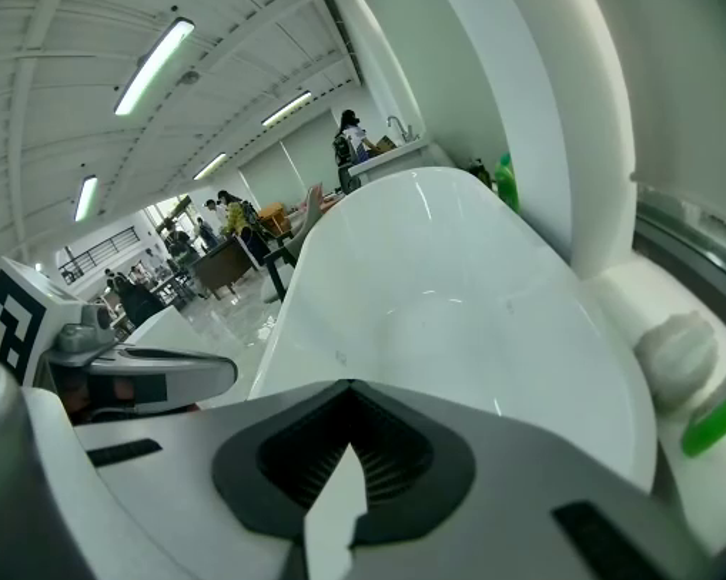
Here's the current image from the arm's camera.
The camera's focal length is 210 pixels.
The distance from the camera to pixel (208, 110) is 88.2 in.
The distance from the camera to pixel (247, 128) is 132.9 in.
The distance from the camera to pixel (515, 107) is 11.6 in.
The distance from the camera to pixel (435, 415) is 2.9 in.
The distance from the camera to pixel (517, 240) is 15.9 in.
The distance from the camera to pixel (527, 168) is 14.6 in.
